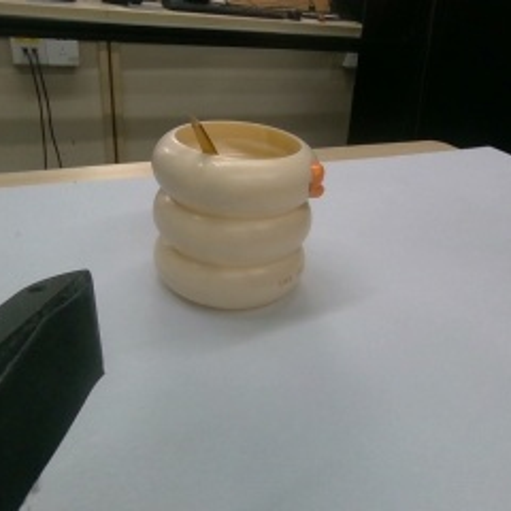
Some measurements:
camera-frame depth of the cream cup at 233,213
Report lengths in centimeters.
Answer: 26
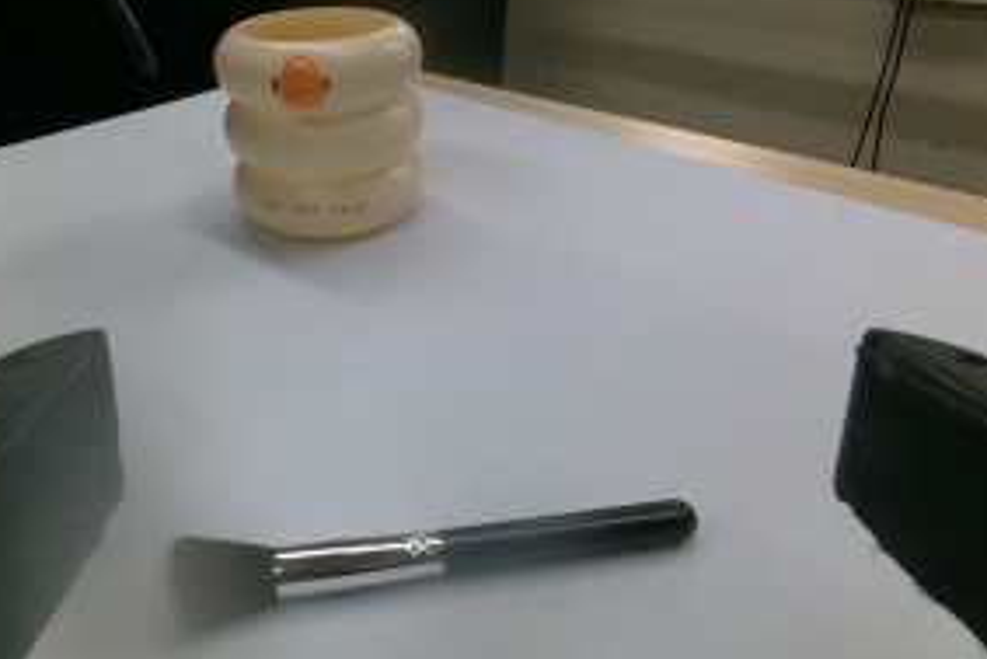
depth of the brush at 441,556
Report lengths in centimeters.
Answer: 20
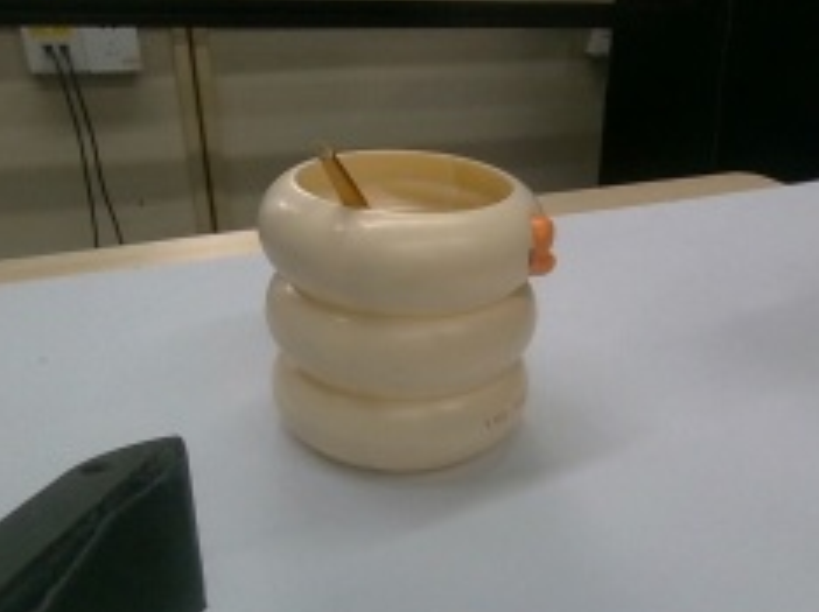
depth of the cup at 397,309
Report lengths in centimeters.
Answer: 24
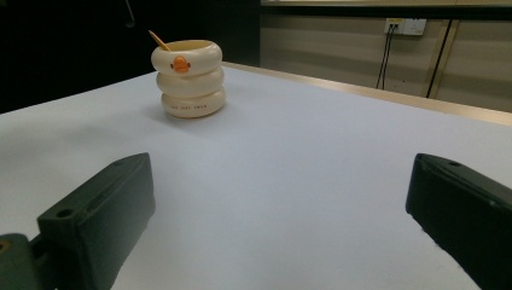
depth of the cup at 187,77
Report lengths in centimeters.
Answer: 36
